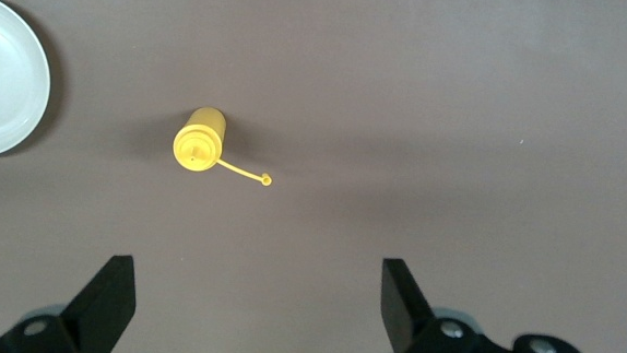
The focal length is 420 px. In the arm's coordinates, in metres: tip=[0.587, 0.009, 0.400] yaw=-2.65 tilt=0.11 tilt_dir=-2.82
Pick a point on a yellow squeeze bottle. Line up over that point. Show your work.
Yellow squeeze bottle: pixel (198, 142)
Where the gripper would land: (246, 119)
Offset right in the image ≈ -0.048 m
Offset up in the image ≈ 0.001 m
Image right, in the arm's axes = (cos(yaw), sin(yaw)) = (cos(-2.65), sin(-2.65)) = (-0.882, -0.472)
Image up, in the arm's axes = (-sin(yaw), cos(yaw)) = (0.472, -0.882)
Move = offset right * image right + offset up * image up = -0.048 * (-0.882, -0.472) + 0.001 * (0.472, -0.882) = (0.043, 0.022) m
New position = tip + move = (0.587, 0.009) + (0.043, 0.022) = (0.630, 0.031) m
Distance to move = sqrt(0.043^2 + 0.022^2) = 0.048 m
Lined up to begin with (within 0.02 m)? 0.048 >= 0.02, so no
